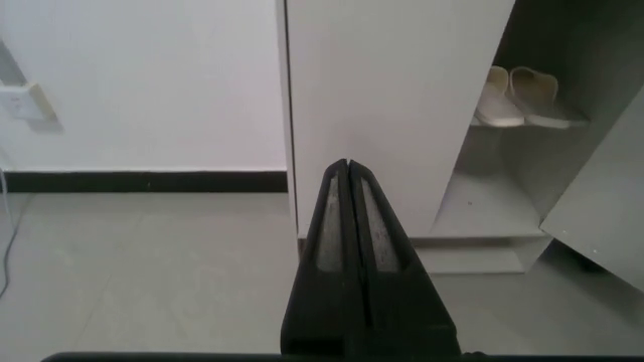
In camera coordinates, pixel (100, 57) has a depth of 62 centimetres.
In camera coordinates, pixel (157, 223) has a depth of 76 centimetres.
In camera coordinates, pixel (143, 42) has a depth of 60 centimetres.
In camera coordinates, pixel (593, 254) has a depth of 54 centimetres.
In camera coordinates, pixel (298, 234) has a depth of 56 centimetres.
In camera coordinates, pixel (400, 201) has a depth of 51 centimetres.
